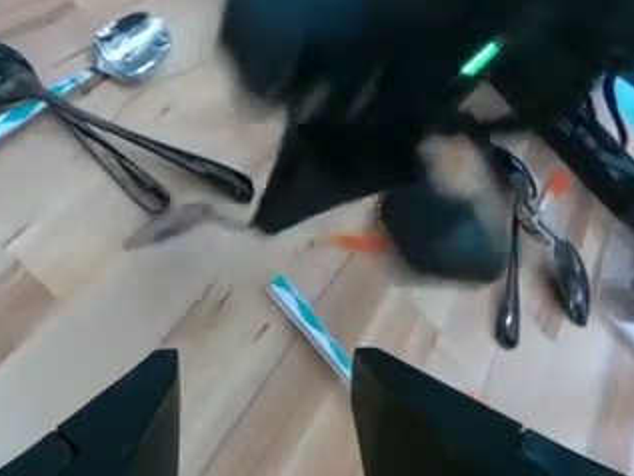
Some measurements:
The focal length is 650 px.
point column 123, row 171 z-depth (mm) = 337
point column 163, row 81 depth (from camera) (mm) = 387
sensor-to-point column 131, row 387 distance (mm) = 85
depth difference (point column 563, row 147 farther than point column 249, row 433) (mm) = 341
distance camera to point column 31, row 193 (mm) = 297
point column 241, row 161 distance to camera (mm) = 395
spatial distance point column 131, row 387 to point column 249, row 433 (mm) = 240
